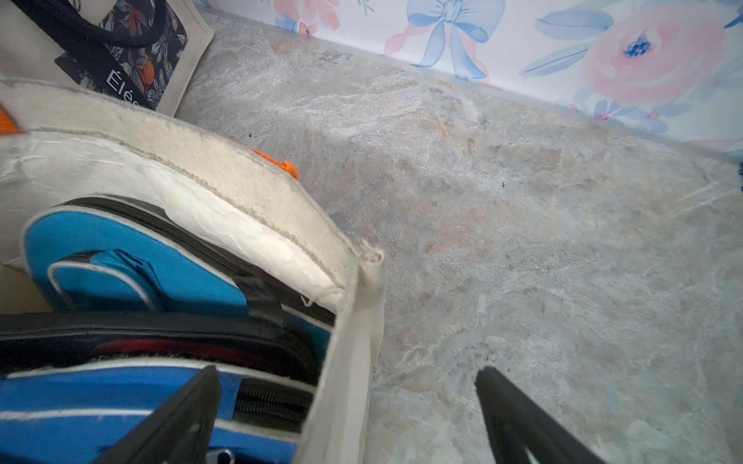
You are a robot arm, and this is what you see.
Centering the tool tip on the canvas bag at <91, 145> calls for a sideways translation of 177 mm to the left.
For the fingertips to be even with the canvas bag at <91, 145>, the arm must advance 114 mm.
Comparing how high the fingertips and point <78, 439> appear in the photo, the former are higher.
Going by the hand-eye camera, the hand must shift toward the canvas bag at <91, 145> up.
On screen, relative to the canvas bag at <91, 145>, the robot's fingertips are lower.
